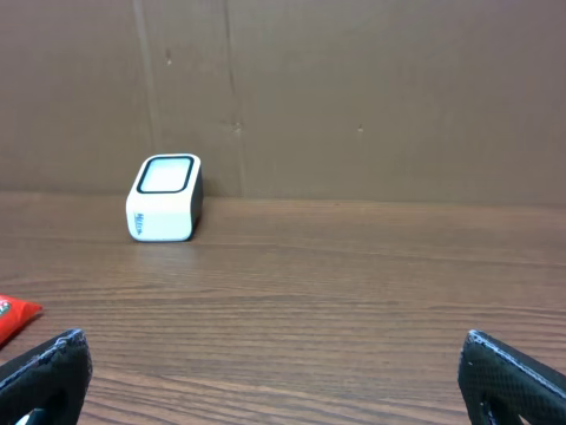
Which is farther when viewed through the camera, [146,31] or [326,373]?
[146,31]

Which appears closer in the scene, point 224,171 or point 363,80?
point 363,80

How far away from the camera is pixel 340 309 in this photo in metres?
0.395

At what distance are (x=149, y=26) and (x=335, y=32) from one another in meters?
0.285

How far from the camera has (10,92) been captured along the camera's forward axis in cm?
66.2

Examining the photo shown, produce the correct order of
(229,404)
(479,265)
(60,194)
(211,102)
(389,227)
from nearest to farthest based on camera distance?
1. (229,404)
2. (479,265)
3. (389,227)
4. (211,102)
5. (60,194)

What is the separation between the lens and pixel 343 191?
64.2 cm

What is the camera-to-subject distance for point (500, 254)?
48.3cm

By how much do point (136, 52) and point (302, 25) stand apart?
26.7 centimetres

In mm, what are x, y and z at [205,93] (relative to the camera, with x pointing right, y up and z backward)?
(-124, 190, -610)

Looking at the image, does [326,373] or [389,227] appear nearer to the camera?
[326,373]

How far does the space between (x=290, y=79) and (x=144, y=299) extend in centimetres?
37.7

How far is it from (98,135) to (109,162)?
51 millimetres

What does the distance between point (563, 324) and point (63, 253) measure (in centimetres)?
58.6

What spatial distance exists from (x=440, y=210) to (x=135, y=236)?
1.503 feet

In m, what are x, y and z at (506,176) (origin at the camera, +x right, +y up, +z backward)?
(0.341, 0.055, -0.590)

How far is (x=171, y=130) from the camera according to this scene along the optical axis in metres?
0.644

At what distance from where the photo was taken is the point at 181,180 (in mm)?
546

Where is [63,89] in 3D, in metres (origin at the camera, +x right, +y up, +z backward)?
(-0.380, 0.213, -0.644)

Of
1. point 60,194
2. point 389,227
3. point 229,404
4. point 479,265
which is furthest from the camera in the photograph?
point 60,194

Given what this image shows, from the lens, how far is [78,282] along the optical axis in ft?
1.475

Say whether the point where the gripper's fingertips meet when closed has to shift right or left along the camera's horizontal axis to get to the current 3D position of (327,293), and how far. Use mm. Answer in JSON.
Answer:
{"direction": "right", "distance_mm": 51}

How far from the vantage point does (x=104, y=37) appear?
0.597 m

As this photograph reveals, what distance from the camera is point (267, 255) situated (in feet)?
1.624

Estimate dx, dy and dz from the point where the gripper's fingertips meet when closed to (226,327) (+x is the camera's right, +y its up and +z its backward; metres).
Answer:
(-0.052, -0.079, -0.280)

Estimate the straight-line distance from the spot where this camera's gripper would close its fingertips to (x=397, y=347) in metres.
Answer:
0.286

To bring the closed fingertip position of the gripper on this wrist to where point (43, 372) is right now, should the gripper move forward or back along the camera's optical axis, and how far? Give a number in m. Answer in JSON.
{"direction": "back", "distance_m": 0.020}
